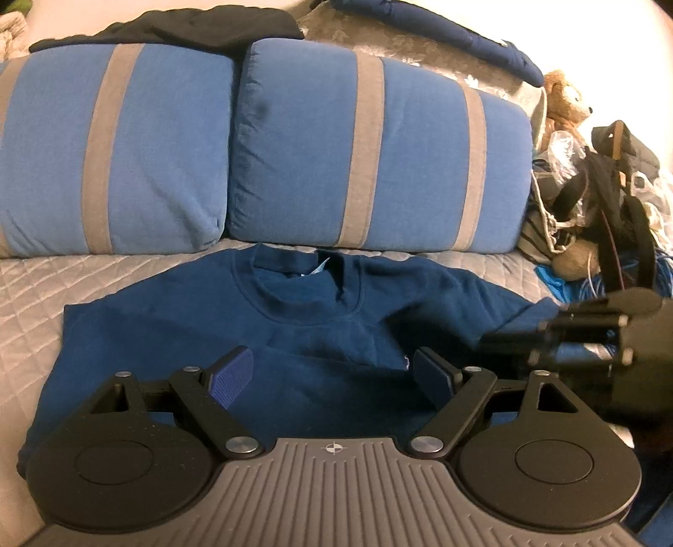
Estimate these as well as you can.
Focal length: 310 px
Find the distance between the surface at (107, 283) and the camera. [centimetres] Roughly is fine. Just the number.
32
Find the distance between the surface at (422, 435) and the camera. [centimetres] Roughly is fine. Just the number.
6
Find the distance between the surface at (377, 22) and the camera. [centimetres] Roughly is fine. Just the number.
41
Find the distance between the surface at (486, 134) and the camera. [centimetres] Roughly is fine. Just the number.
46
